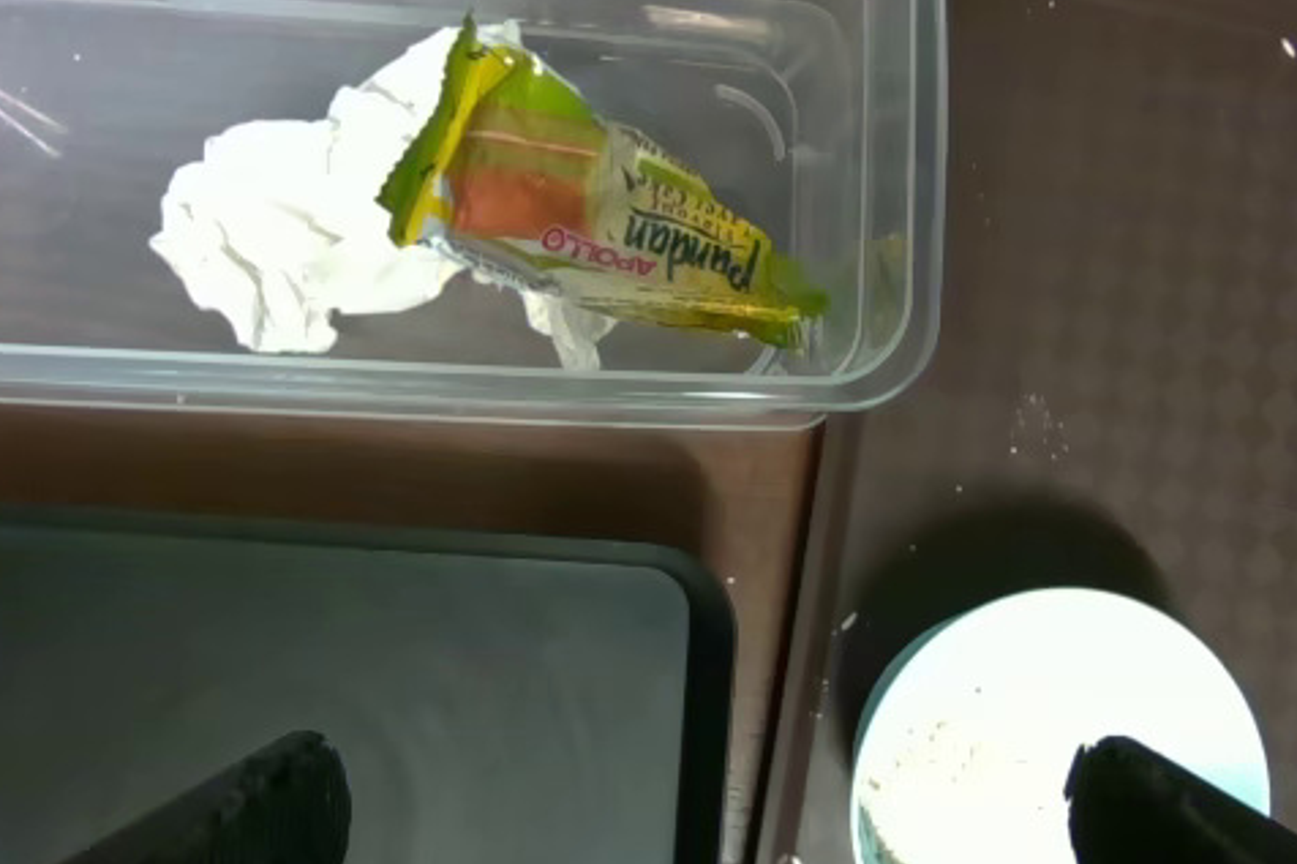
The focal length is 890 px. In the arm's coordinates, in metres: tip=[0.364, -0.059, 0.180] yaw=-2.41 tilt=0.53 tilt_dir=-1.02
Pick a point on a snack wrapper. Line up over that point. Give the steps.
Snack wrapper: pixel (532, 186)
Spot straight below the gripper: (641, 613)
Gap right in the picture ≈ -0.030 m
Gap up in the picture ≈ 0.113 m
Picture right, in the arm's axes = (cos(yaw), sin(yaw)) = (cos(-2.41), sin(-2.41)) = (-0.744, -0.668)
Picture up, in the arm's axes = (-sin(yaw), cos(yaw)) = (0.668, -0.744)
Move = gap right × picture right + gap up × picture up = -0.030 × (-0.744, -0.668) + 0.113 × (0.668, -0.744) = (0.098, -0.064) m
New position = tip + move = (0.364, -0.059) + (0.098, -0.064) = (0.462, -0.123) m
Distance to move = √(0.098² + (-0.064)²) = 0.117 m
Lined up already (within 0.02 m)? 0.117 ≥ 0.02, so no
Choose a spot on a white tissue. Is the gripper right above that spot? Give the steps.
White tissue: pixel (279, 252)
Spot straight below the gripper: (641, 613)
Gap right in the picture ≈ -0.102 m
Gap up in the picture ≈ 0.102 m
Picture right, in the arm's axes = (cos(yaw), sin(yaw)) = (cos(-2.41), sin(-2.41)) = (-0.744, -0.668)
Picture up, in the arm's axes = (-sin(yaw), cos(yaw)) = (0.668, -0.744)
Move = gap right × picture right + gap up × picture up = -0.102 × (-0.744, -0.668) + 0.102 × (0.668, -0.744) = (0.144, -0.008) m
New position = tip + move = (0.364, -0.059) + (0.144, -0.008) = (0.508, -0.067) m
Distance to move = √(0.144² + (-0.008)²) = 0.144 m
Lined up (within 0.02 m)? 0.144 ≥ 0.02, so no
